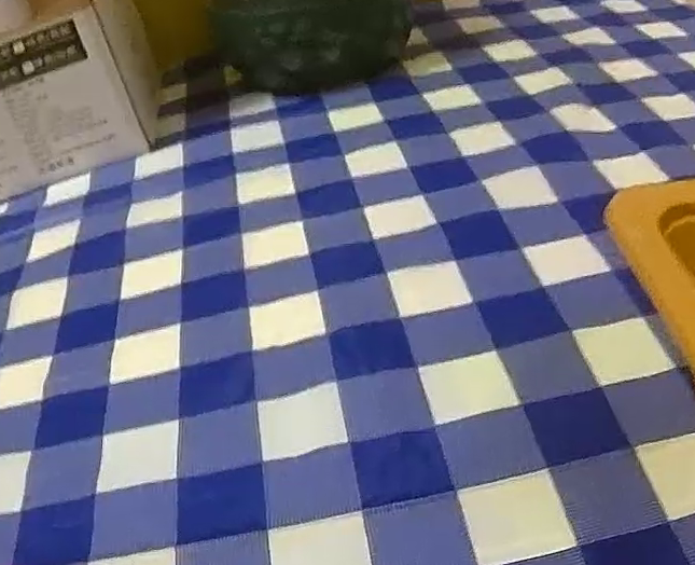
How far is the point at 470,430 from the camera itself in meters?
0.239

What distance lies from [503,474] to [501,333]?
6.3 centimetres

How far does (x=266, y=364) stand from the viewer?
0.279m

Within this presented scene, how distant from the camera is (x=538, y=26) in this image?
511 millimetres

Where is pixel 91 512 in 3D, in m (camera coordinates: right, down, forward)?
(-0.079, 0.071, 0.234)

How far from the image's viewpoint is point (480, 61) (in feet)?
1.557

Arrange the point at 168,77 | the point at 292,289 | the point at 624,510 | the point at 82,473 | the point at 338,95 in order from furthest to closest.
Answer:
the point at 168,77 > the point at 338,95 > the point at 292,289 > the point at 82,473 > the point at 624,510

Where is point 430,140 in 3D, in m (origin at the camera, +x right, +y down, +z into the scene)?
(0.042, -0.071, 0.397)

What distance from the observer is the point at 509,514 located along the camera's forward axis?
0.690ft

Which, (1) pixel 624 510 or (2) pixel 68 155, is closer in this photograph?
(1) pixel 624 510

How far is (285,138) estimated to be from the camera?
1.402 feet

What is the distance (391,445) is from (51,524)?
10.9cm

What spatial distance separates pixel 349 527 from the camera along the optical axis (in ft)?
0.706

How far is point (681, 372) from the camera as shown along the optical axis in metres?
0.244

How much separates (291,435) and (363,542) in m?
0.050

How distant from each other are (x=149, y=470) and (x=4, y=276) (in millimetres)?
170

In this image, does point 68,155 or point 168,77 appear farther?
point 168,77

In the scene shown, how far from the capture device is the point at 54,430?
269 millimetres

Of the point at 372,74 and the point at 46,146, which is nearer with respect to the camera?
the point at 46,146

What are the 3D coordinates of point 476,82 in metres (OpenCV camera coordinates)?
(0.075, -0.114, 0.448)

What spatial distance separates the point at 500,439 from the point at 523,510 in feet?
0.091

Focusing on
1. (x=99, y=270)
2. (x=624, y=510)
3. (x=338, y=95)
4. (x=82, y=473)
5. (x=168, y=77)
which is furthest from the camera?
(x=168, y=77)

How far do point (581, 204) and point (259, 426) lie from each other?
0.554 feet
